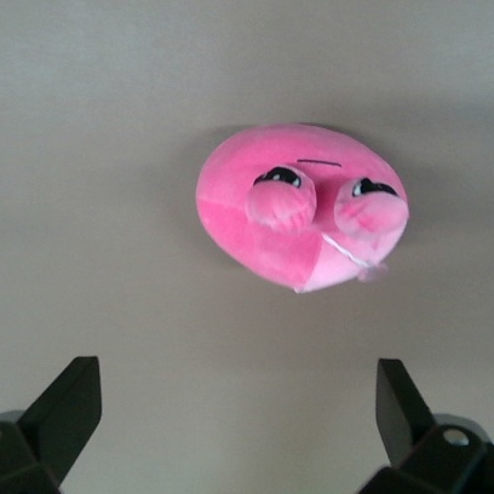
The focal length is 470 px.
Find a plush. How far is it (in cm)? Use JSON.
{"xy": [300, 202], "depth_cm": 30.6}
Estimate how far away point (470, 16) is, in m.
0.453
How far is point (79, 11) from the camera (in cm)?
44.3
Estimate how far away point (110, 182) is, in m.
0.489
